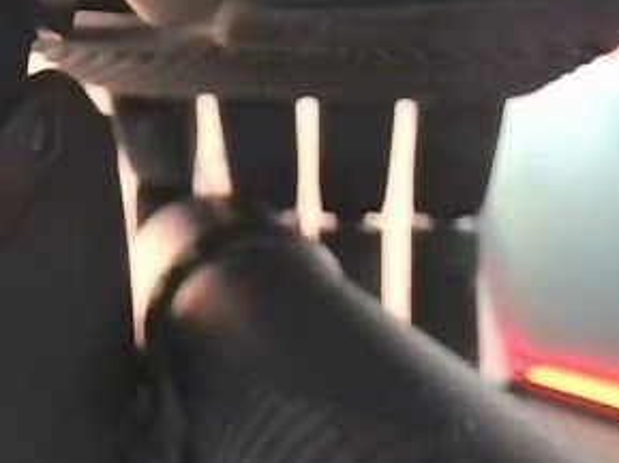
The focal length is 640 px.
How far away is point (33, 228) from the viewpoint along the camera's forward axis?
0.062 metres

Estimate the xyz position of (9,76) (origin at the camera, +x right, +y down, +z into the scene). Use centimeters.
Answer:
(-2.9, -1.5, 6.1)

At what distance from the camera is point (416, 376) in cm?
6.6

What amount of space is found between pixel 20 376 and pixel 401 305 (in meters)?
0.077

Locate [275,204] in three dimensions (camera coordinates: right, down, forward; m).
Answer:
(-0.007, -0.005, 0.121)

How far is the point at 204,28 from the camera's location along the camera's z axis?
66mm

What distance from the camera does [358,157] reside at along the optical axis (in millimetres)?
119

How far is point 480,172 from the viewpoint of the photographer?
0.400 ft

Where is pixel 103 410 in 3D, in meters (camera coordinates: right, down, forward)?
(-0.025, 0.022, 0.074)

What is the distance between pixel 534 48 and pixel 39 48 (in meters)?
0.052

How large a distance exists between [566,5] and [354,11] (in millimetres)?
19

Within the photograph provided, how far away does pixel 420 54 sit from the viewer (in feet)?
0.242

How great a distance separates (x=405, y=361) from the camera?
6.9cm

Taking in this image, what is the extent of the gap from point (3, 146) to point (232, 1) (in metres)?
0.025

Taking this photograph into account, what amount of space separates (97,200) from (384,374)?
0.036 m

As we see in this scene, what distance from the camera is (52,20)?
0.223 ft

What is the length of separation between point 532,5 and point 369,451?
0.139 ft

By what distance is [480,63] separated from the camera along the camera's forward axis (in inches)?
3.24
